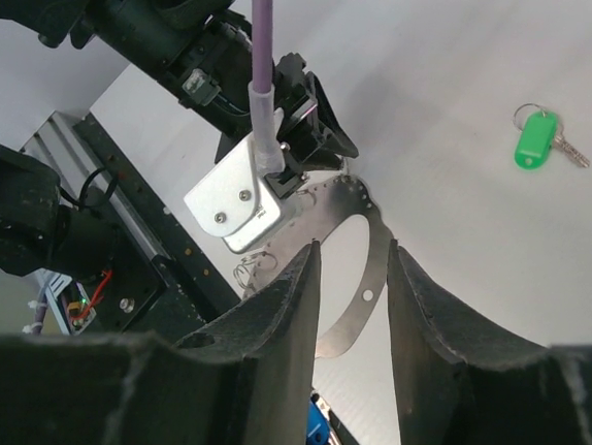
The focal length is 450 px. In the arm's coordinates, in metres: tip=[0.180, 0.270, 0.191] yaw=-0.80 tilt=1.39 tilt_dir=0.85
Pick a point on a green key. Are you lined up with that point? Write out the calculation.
Green key: pixel (540, 127)
Going straight down, the gripper lands at: (467, 345)
Offset right in the picture ≈ 0.075 m
Offset up in the picture ≈ 0.150 m
Picture right, in the arm's axes = (cos(yaw), sin(yaw)) = (cos(-0.80), sin(-0.80)) = (0.697, -0.717)
Picture up, in the arm's axes = (-sin(yaw), cos(yaw)) = (0.717, 0.697)
Move = offset right × picture right + offset up × picture up = 0.075 × (0.697, -0.717) + 0.150 × (0.717, 0.697) = (0.160, 0.051) m
Target = tip + move = (0.180, 0.270) + (0.160, 0.051) = (0.340, 0.321) m
Length of the move = √(0.160² + 0.051²) = 0.168 m
Lined up (within 0.02 m)? 0.168 ≥ 0.02, so no
